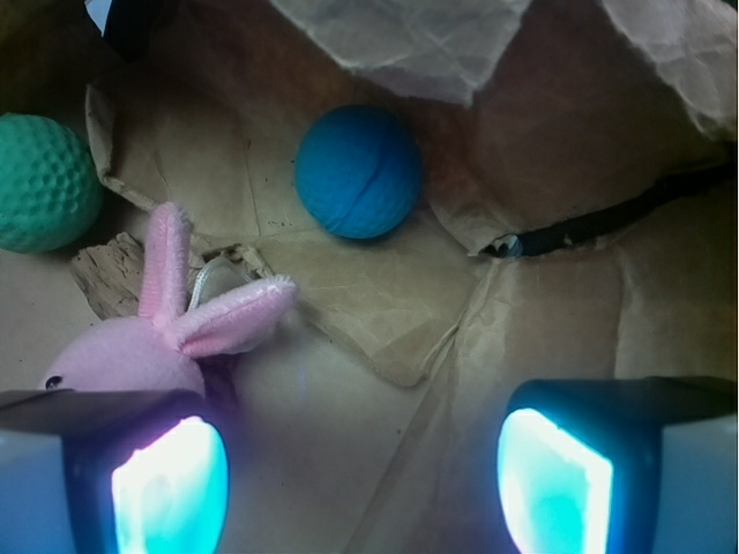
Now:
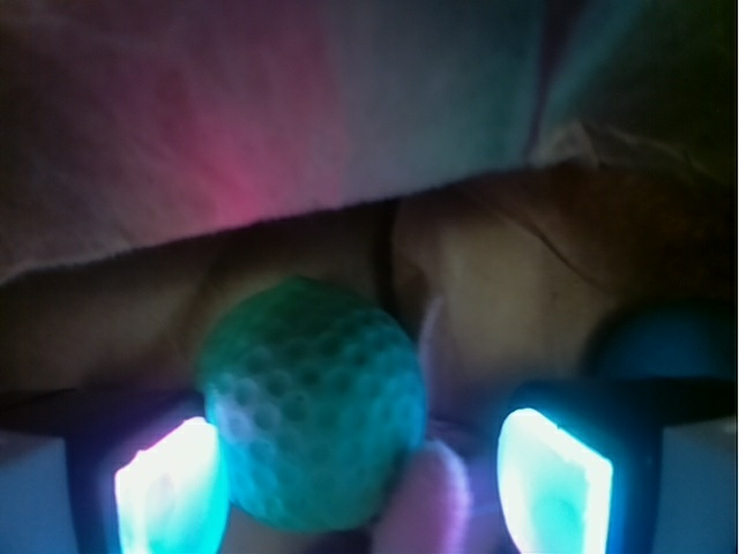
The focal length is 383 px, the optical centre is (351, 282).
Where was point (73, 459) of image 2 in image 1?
on the gripper
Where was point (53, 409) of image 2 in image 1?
on the gripper
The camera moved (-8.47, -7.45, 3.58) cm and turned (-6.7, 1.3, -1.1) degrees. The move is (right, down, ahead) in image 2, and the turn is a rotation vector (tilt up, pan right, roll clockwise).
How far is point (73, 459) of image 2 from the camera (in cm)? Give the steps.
Match in image 1: it moves with the camera, so can't triangulate
Depth ≈ 4.4 cm
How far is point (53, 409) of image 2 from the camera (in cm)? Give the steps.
Match in image 1: it moves with the camera, so can't triangulate
Depth ≈ 5.3 cm
